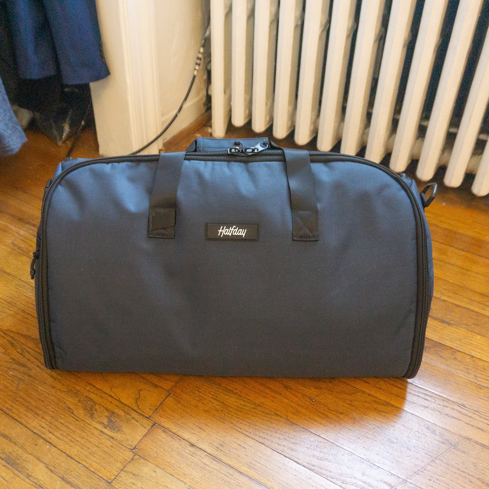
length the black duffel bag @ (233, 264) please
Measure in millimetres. about 560 millimetres
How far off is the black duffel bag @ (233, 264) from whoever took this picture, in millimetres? about 1067 millimetres
